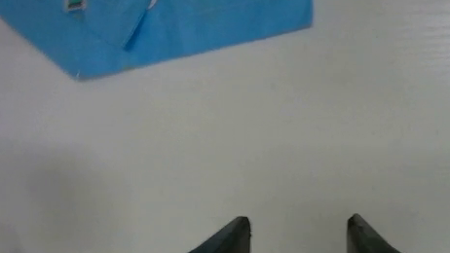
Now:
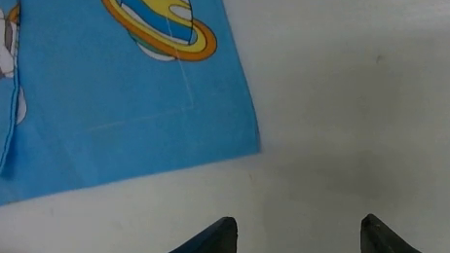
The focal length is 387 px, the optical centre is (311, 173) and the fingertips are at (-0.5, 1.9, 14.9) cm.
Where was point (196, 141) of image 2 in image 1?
[271, 19]
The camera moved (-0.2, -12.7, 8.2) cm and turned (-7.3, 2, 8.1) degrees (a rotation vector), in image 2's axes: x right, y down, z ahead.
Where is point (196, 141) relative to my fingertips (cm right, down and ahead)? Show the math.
Same point in image 1: (271, 19)
Lens distortion: small
With the camera's turn undone = (271, 19) rotated by (7.3, -2, -8.1) degrees = (228, -34)
Shift in y = -34 - 141 = -175 px
Pixels from centre = -34 - 173 = -207 px
Depth = (focal length × move down - pixels from centre × move ahead) / shift = (387 × (-12.7) - (-207) × 8.2) / (-175) = (-4914.9 - (-1697.4)) / (-175) = -3217.5 / (-175) = 18.4 cm
Right of the camera = (x - centre x) × depth / focal length = (196 - 311) × 18.4 / 387 = -5.5 cm
Down from the camera = (y - centre y) × depth / focal length = (141 - 173) × 18.4 / 387 = -1.5 cm
Offset = (right, down, depth) - fingertips = (-5.5, -1.5, 18.4) - (-0.5, 1.9, 14.9) = (-5.0, -3.4, 3.5) cm
Is that point where the fingertips would close? no
